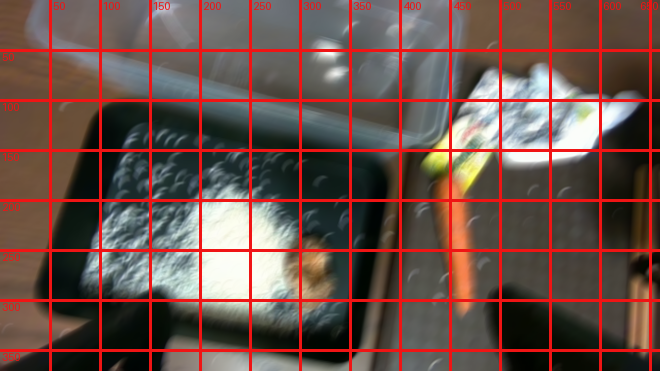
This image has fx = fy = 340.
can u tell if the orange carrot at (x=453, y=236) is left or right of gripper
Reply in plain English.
It's right for the orange carrot at (x=453, y=236).
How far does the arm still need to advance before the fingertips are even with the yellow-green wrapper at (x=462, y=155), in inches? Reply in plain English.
Roughly 10.0 inches.
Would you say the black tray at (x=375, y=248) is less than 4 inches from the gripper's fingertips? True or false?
false
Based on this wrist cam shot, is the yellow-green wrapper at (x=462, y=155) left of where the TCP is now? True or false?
false
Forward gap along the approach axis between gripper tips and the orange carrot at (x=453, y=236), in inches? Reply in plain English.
7.7 inches.
